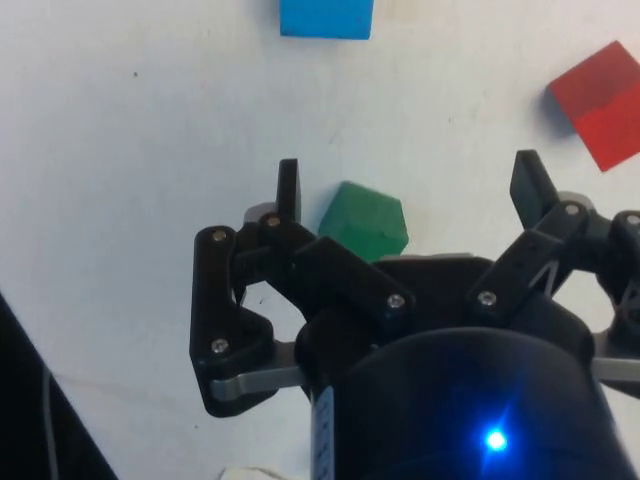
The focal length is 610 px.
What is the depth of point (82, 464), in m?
0.73
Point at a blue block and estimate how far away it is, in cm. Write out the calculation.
Location: (327, 19)
Endpoints: (280, 19), (371, 19)
Span in the image = 371 - 280 = 91 px
Real span: about 4.9 cm
Depth = focal length * real span / span in the image = 610 * 4.9 / 91 = 32.8 cm
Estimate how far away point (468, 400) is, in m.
0.11
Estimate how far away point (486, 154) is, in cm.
44.5
